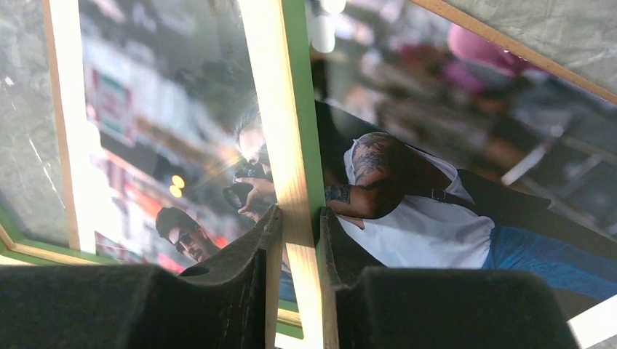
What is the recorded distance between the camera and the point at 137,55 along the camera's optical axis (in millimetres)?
151

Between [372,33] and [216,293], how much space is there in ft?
0.336

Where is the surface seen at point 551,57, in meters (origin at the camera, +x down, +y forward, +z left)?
(-0.037, 0.100, -0.076)

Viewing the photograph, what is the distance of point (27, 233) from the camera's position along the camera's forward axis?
0.293m

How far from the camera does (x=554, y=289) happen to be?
13.7 centimetres

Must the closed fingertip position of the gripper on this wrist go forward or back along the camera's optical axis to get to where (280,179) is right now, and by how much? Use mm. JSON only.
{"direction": "back", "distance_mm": 21}

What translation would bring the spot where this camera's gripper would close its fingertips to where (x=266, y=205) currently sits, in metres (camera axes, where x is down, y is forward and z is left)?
(-0.001, 0.020, 0.020)

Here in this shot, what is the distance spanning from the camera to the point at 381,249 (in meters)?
0.157

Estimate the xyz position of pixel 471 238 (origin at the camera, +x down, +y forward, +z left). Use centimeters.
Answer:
(2.9, 13.8, -6.9)

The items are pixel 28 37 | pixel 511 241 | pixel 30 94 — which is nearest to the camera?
pixel 511 241

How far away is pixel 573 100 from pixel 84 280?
0.435 feet

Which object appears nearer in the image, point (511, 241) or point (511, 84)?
point (511, 84)

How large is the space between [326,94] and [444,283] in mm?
105

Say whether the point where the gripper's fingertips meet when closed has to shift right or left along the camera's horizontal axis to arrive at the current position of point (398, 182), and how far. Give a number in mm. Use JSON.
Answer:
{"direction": "right", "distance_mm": 42}

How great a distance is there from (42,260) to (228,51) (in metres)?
0.300

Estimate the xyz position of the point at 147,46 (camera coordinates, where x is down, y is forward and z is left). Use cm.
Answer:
(-5.9, 14.7, 7.8)

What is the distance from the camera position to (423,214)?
140mm

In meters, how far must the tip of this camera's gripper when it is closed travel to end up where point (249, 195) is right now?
0.036

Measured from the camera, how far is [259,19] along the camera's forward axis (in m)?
0.104

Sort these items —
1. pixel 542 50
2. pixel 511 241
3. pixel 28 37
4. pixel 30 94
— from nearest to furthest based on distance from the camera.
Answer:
pixel 542 50
pixel 511 241
pixel 28 37
pixel 30 94

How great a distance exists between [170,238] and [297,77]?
15.8 cm

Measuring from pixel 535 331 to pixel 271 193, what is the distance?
14.1 centimetres

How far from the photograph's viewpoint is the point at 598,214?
11.7 cm

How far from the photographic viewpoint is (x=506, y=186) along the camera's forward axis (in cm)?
12.2

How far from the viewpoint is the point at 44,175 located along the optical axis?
9.49 inches

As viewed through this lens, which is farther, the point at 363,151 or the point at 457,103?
the point at 363,151

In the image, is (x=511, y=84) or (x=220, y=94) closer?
(x=511, y=84)
